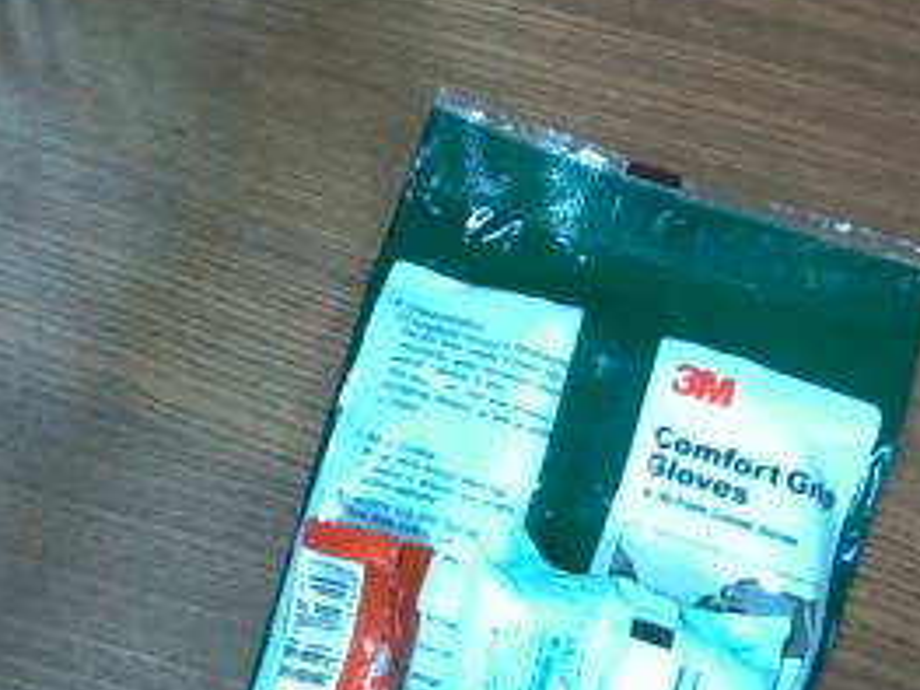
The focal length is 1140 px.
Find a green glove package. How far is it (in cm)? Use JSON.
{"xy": [634, 369], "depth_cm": 29.6}
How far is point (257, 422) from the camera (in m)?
0.294
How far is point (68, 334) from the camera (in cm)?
29.6
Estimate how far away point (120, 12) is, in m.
0.313
